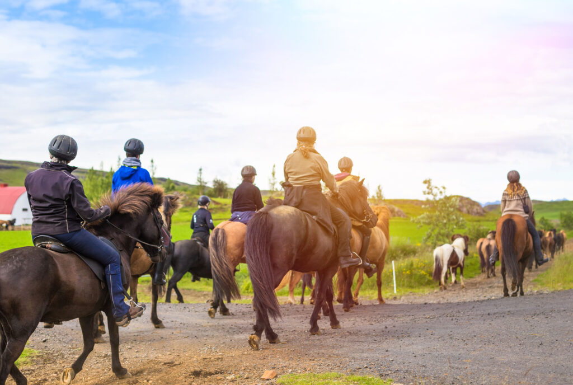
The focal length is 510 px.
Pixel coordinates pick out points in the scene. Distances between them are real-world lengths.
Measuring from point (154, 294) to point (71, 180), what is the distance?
4.78 metres

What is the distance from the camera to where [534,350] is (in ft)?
20.4

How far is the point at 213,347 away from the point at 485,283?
47.5 feet

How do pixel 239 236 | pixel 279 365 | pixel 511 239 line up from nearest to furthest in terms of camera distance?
pixel 279 365 → pixel 239 236 → pixel 511 239

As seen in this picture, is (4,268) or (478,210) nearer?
(4,268)

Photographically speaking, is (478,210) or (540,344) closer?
(540,344)

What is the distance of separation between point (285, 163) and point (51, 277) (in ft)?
13.4

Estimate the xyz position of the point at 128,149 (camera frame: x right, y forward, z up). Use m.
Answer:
(-2.58, 8.30, 0.71)

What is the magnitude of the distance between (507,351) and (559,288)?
942 cm

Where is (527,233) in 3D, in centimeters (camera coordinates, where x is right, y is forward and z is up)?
(622, 1309, -105)

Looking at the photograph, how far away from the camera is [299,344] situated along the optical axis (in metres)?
7.18

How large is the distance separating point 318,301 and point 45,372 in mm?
4017

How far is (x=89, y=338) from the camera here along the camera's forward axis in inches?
231

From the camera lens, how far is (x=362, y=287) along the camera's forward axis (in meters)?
18.3

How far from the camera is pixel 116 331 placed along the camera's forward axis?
238 inches

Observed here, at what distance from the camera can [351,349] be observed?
6621mm

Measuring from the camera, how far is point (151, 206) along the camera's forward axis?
6.52 metres

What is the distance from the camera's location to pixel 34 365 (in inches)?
265

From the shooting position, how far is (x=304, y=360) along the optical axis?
6012mm

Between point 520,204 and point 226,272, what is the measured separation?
790 cm

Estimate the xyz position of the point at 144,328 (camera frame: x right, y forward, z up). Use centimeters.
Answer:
(-267, 955, -257)

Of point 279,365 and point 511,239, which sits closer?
point 279,365

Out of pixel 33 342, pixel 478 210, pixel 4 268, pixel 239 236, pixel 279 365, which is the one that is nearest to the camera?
pixel 4 268
